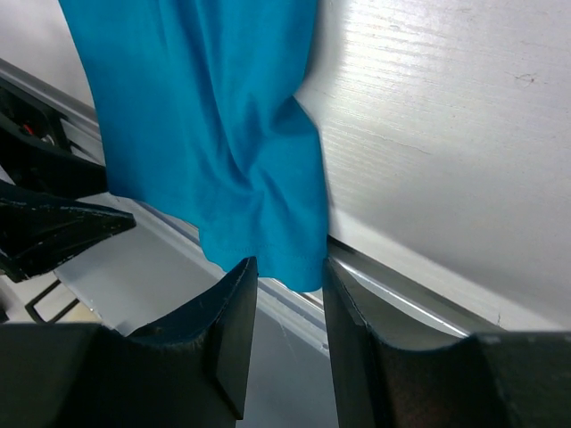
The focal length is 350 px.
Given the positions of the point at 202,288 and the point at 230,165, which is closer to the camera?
the point at 230,165

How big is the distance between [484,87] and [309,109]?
71mm

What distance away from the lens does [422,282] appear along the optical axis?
16.5 centimetres

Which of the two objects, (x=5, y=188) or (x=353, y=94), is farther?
(x=5, y=188)

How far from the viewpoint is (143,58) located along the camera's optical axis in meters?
0.21

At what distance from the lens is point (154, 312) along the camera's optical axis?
482 mm

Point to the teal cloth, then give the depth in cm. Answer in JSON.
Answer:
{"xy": [205, 125], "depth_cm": 18.1}

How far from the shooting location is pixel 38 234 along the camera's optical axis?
0.775 feet

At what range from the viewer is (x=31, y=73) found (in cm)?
34.0

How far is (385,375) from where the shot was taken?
0.05 m

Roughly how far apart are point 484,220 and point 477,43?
62 mm

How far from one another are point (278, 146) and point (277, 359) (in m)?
0.21

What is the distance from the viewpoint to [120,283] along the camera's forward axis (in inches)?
20.52

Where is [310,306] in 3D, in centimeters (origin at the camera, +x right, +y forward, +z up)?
(1.2, 22.8, -5.6)

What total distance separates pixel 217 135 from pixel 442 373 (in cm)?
16.7

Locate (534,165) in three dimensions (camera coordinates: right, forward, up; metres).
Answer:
(0.078, 0.111, 0.017)

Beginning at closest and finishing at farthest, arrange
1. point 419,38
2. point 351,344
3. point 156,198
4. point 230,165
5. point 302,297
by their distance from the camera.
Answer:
point 351,344 < point 419,38 < point 230,165 < point 302,297 < point 156,198

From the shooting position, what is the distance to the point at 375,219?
164 millimetres
